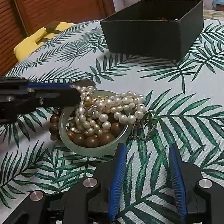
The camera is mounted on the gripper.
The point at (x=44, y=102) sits 14.5 cm from the camera.
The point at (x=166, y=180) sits 12.1 cm from the camera.
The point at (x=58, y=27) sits 75.9 cm from the camera.
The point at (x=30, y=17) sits 84.0 cm from the camera.
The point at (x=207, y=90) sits 16.7 cm from the camera.
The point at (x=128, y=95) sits 16.5 cm from the camera.
